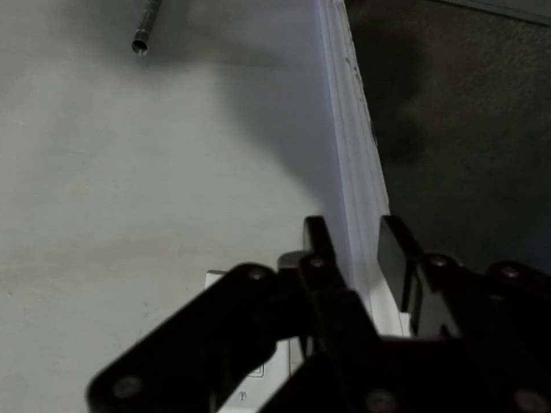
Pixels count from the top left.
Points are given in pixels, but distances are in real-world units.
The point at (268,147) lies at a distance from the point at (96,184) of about 20.4 centimetres.
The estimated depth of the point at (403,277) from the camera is 14.7 centimetres.
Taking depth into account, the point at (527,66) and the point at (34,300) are 179.8 centimetres apart.
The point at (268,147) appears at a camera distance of 52.7 centimetres.
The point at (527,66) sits 159.4 centimetres from the camera.
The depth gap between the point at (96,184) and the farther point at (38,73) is 8.5 centimetres.
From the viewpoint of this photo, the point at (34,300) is 37.1 centimetres away.
